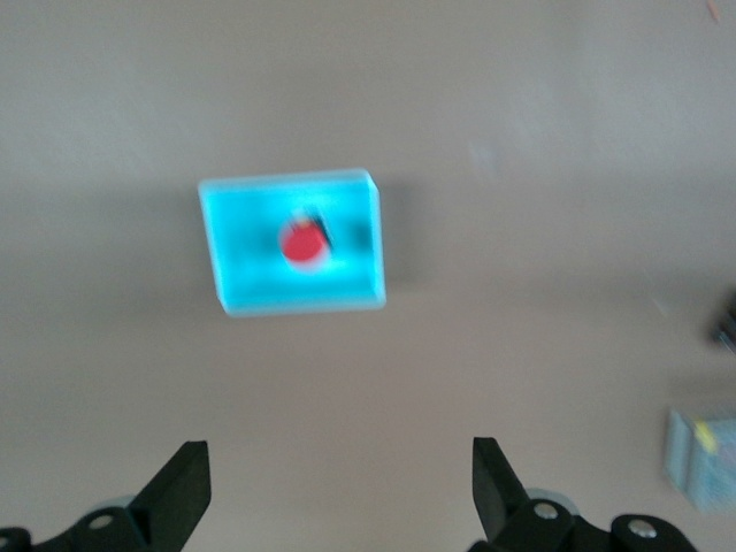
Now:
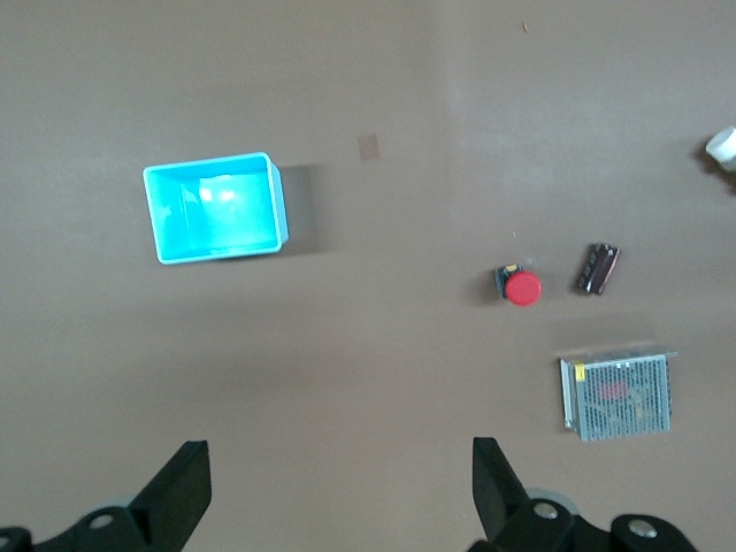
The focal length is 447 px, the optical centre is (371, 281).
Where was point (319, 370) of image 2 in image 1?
[400, 419]
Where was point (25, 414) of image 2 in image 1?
[47, 457]
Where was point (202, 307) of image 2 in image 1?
[265, 346]
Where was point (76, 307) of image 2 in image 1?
[105, 341]
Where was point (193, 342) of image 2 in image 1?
[252, 385]
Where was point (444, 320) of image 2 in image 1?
[552, 369]
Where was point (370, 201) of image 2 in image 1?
[482, 230]
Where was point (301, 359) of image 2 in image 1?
[381, 407]
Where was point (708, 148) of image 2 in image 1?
out of view
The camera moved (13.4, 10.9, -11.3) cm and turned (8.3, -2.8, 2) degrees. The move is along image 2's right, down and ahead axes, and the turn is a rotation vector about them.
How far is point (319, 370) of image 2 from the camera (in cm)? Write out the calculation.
In image 1: (400, 419)
Lens distortion: small
With the camera's turn undone = (400, 419) rotated by (-8.3, 2.8, -2) degrees = (431, 493)
Parallax in y = 493 - 370 = 123 px
Pixels from centre = 493 - 281 = 212 px
Depth = (focal length · move down - pixels from centre · move ahead) / parallax = (447 · 10.9 - 212 · (-11.3)) / 123 = (4872.3 - (-2395.6)) / 123 = 7267.9 / 123 = 59.1 cm
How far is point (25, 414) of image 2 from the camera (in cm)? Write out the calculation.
In image 1: (47, 457)
Lens distortion: small
With the camera's turn undone = (47, 457) rotated by (-8.3, 2.8, -2) degrees = (65, 541)
Parallax in y = 541 - 414 = 127 px
Pixels from centre = 541 - 281 = 260 px
Depth = (focal length · move down - pixels from centre · move ahead) / parallax = (447 · 10.9 - 260 · (-11.3)) / 127 = (4872.3 - (-2938)) / 127 = 7810.3 / 127 = 61.5 cm
